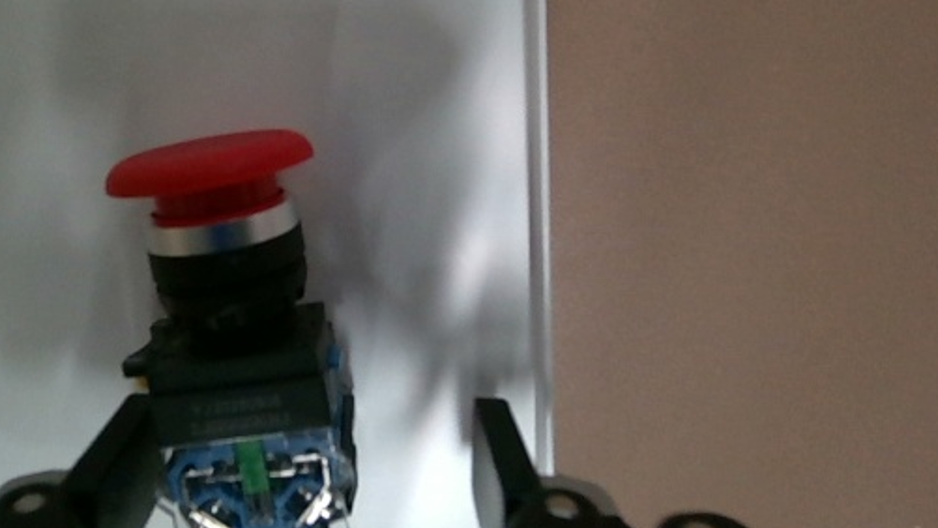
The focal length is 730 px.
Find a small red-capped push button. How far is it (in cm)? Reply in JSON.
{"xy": [203, 182], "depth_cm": 12.6}
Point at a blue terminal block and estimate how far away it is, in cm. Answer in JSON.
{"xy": [244, 371], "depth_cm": 13.3}
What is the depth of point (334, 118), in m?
0.156
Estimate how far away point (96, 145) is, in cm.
15.7
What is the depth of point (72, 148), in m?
0.158
